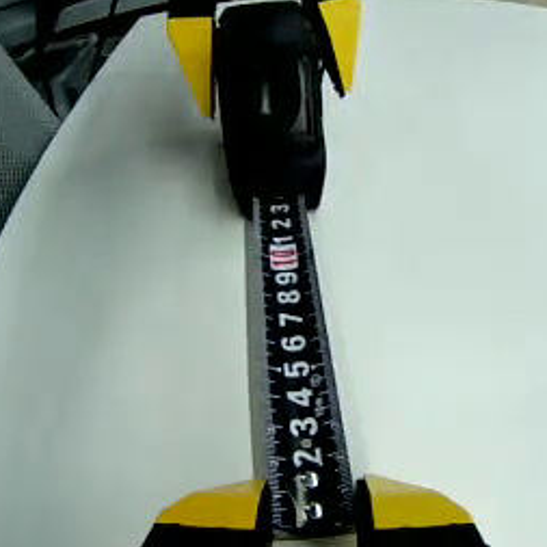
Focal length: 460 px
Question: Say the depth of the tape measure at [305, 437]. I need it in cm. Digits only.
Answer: 13.1

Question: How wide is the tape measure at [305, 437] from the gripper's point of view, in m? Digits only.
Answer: 0.022

